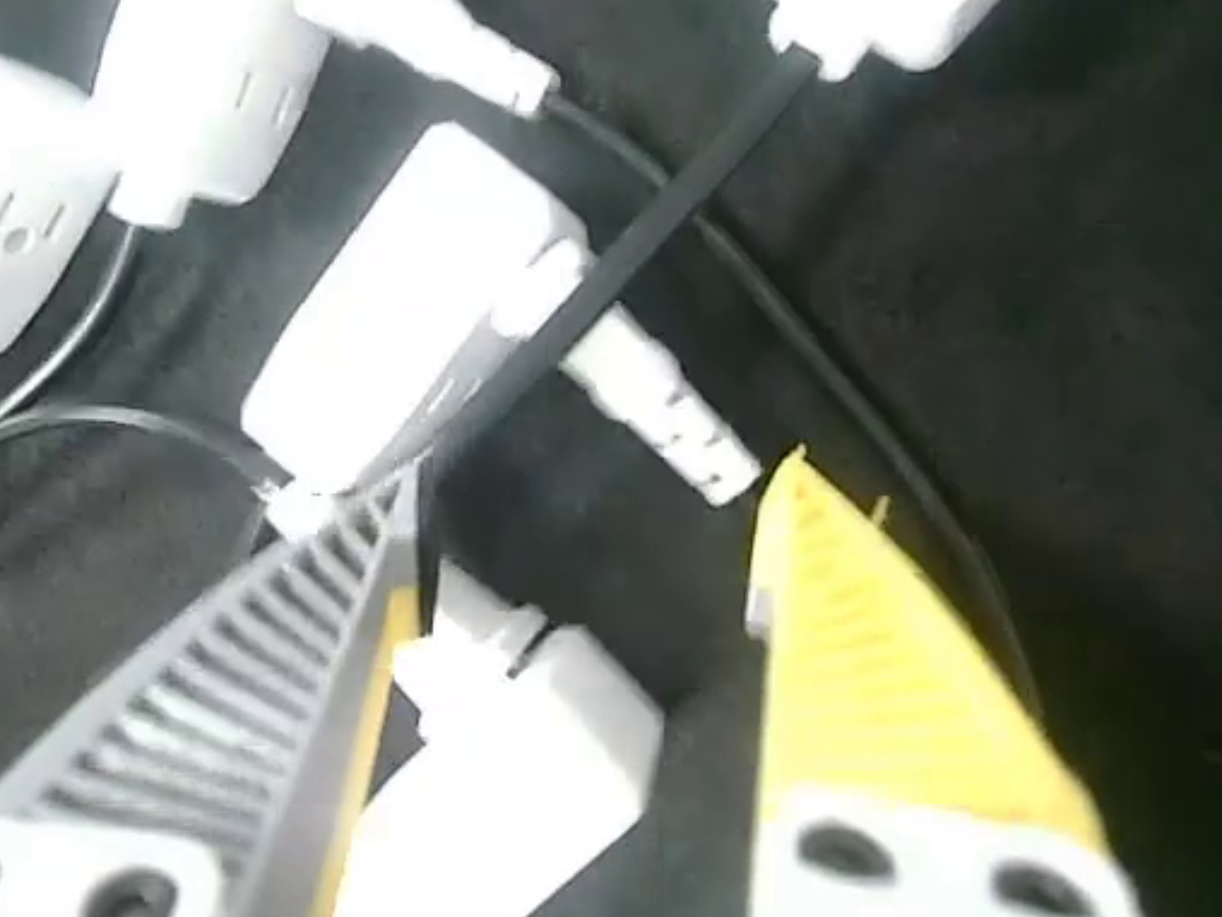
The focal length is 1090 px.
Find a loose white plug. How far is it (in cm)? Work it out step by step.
Position in the image: (511, 725)
Edge pixels: (421, 748), (646, 802)
Size in pixels = √((646 − 421)² + (802 − 748)²) = 231 px
Real size ≈ 3.0 cm
Distance from the camera = focal length × real size / size in pixels = 1090 × 3.0 / 231 = 14.2 cm
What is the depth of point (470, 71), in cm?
15.7
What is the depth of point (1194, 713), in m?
0.130
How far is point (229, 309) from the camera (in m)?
0.182
